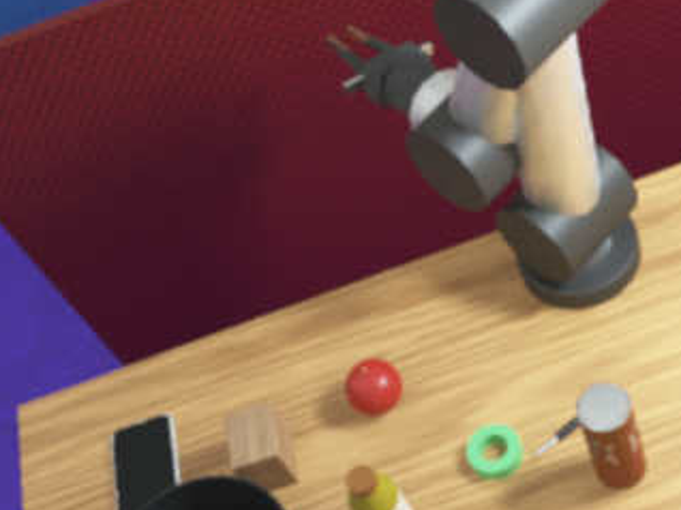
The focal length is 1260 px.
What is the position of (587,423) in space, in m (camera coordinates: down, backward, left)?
(0.157, -1.155, -0.231)

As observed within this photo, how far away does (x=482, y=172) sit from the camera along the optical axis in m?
1.229

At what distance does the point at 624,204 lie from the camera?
1.337 m

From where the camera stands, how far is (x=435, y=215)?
1.926 meters

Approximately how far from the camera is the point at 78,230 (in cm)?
181.1

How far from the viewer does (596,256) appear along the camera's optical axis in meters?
1.371

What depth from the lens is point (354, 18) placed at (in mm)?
1625

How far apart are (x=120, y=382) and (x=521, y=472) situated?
0.520 meters

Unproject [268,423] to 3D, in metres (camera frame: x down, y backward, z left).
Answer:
(0.180, -1.352, 0.077)

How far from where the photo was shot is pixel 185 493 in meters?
1.294

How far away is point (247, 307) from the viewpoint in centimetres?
200.2

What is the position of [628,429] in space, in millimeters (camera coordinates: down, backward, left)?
(164, -1161, -271)

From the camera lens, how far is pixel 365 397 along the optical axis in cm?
135.4
